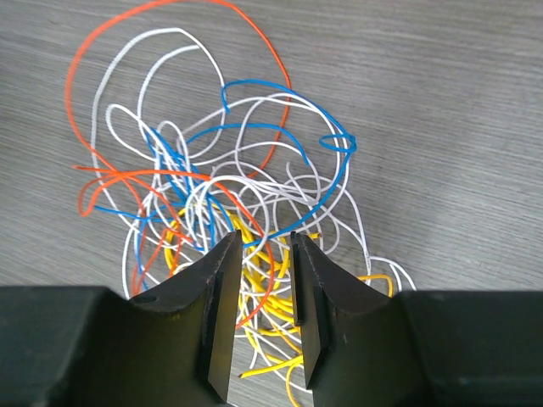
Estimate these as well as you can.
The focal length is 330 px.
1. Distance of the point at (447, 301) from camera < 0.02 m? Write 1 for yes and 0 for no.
0
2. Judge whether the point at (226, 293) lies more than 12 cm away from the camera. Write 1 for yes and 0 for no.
0
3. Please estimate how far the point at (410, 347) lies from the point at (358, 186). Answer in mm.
184 mm
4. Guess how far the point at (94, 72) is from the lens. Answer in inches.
10 in
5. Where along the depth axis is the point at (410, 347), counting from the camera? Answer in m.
0.03 m
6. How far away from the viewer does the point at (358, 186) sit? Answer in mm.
210 mm
